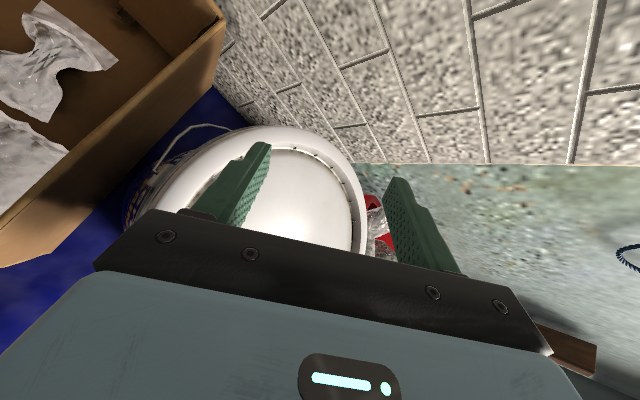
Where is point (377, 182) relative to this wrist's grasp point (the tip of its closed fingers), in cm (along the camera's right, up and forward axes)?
(12.8, 2.4, 39.2)

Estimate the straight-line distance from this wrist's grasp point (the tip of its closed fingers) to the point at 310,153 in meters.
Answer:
0.148

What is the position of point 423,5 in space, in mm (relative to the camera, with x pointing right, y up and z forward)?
(99, 186, 223)

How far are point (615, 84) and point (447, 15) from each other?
0.513 ft

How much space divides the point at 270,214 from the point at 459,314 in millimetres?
221

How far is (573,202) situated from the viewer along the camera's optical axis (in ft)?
1.078

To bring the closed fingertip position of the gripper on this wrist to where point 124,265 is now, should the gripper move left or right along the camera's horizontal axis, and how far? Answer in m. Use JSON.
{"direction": "left", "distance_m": 0.048}

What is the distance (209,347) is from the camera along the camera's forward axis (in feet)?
0.134

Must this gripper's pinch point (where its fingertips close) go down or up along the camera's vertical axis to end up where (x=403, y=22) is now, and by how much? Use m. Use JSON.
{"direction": "up", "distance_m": 0.168}

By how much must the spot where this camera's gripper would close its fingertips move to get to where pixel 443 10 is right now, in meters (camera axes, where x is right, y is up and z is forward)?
(0.109, 0.161, 0.067)

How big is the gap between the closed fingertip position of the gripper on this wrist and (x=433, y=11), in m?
0.205

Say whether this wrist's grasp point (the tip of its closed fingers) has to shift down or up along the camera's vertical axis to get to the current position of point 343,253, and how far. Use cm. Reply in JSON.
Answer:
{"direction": "down", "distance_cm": 3.3}

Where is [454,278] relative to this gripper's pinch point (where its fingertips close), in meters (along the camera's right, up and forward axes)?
(0.034, -0.041, -0.081)

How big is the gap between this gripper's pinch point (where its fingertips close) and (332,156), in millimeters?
156

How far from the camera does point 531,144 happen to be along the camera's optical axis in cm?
28.3

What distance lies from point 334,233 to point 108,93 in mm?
465

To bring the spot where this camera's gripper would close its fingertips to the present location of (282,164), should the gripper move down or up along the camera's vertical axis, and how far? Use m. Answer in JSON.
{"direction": "up", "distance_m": 0.023}

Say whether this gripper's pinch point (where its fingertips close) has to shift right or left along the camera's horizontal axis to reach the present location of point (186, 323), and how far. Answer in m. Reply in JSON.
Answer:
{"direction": "left", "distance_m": 0.031}

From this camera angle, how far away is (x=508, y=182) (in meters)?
0.356

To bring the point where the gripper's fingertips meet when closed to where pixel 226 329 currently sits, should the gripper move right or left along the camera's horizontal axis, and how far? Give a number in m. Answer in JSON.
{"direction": "left", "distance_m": 0.024}
